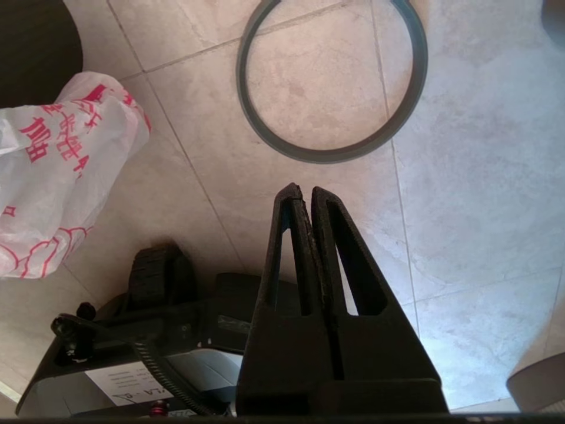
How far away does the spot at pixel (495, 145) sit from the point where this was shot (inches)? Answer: 23.5 inches.
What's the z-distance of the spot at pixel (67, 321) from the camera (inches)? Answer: 18.4 inches.
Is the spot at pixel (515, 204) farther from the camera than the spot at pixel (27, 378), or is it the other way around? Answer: The spot at pixel (27, 378).
